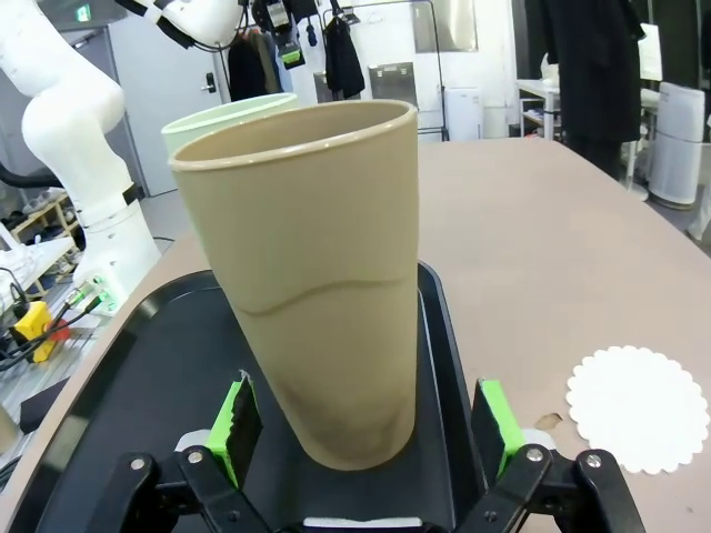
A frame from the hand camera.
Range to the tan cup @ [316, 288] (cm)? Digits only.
11.8
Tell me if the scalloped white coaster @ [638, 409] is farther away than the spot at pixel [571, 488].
Yes
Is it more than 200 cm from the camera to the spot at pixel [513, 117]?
Yes
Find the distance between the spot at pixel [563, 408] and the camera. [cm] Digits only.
19.8
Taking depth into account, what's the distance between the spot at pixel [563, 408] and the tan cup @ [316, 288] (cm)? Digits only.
16.5
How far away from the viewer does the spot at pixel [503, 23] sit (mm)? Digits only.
3135
